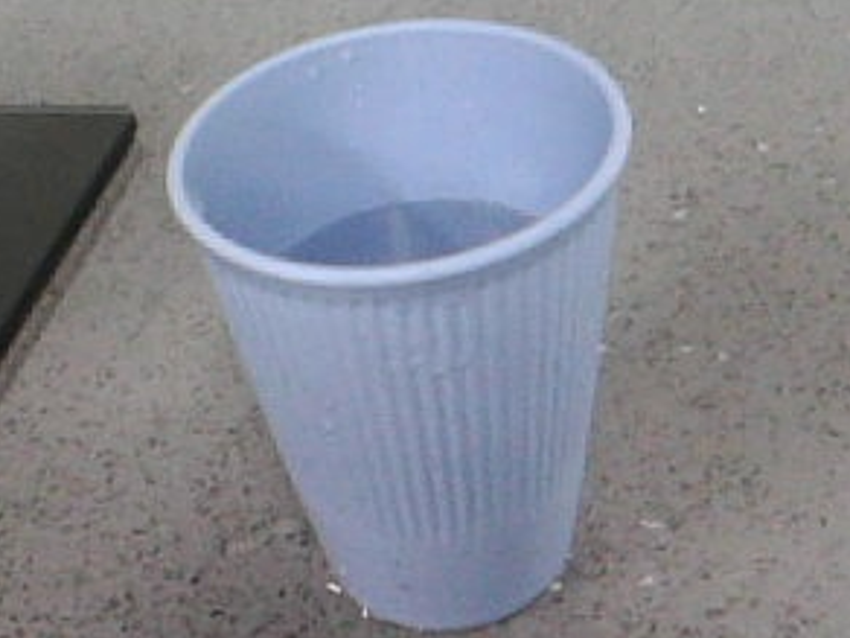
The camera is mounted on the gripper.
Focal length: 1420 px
Q: Please check if the light blue ribbed cup at (391, 193)'s width goes beyond 10 centimeters. True or false?
A: False.
Q: Estimate the physical length of the light blue ribbed cup at (391, 193) from the picture. I need it in centimeters. Digits only.
A: 11.6
Q: Depth to the light blue ribbed cup at (391, 193), please. I need it in centimeters. Digits only.
A: 28.1
